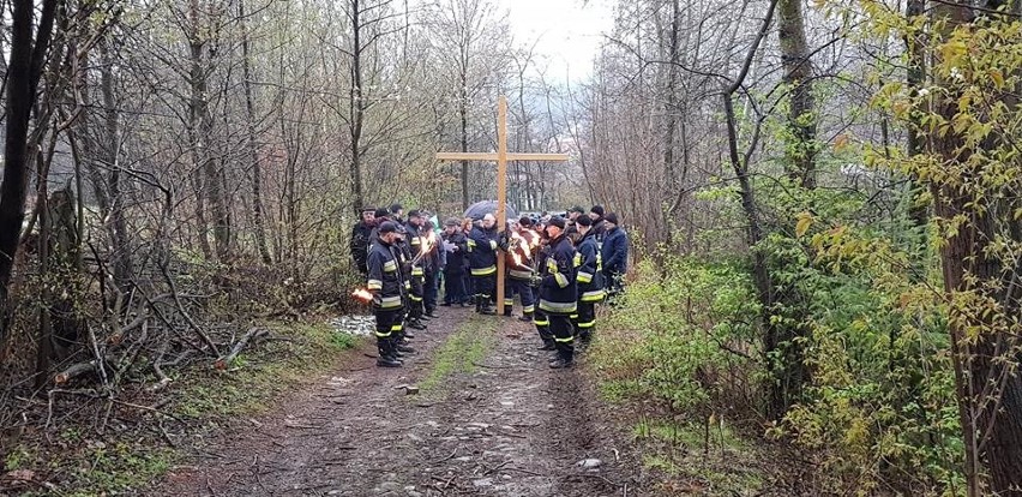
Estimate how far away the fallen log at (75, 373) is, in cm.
640.6
